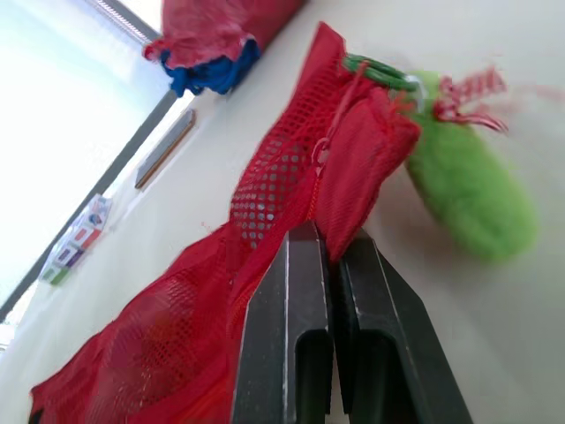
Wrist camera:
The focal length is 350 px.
Prompt: Please report the distance between the lens and the red fabric @ (266, 195). [centimetres]
Response: Around 15.6 centimeters.

Prompt: What's the depth to the green fuzzy tag @ (468, 185) in centimetres?
Response: The depth is 10.6 centimeters.

Prompt: Depth ordering question: the spot at (323, 298) in front of the spot at (51, 124) relative to the camera? Write 1 for yes and 0 for no.
Response: 1

Prompt: Work out how far the green fuzzy tag @ (468, 185) is from the spot at (343, 298). [centimetres]
Response: Looks like 6.6 centimeters.

Prompt: Range to the spot at (303, 98) in centimetres?
Response: It's roughly 14.6 centimeters from the lens.

Prompt: How far from the camera would you say the spot at (381, 284) is in centimetres?
Response: The depth is 6.5 centimeters.

Prompt: Let me know whether the spot at (194, 45) is farther from the camera than 100 centimeters. Write 1 for yes and 0 for no.
Response: 0

